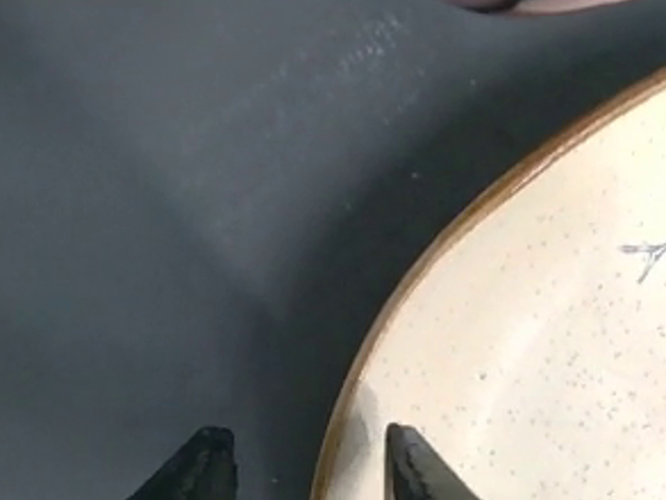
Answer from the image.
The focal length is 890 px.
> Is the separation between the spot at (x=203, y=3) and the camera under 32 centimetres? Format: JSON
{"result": true}
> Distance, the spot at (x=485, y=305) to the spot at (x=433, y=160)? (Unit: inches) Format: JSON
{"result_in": 1.2}
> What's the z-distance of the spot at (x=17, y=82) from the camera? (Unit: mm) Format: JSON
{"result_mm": 146}
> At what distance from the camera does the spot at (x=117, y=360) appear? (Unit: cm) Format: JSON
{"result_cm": 15.7}
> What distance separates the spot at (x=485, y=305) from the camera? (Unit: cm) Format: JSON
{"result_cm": 16.3}
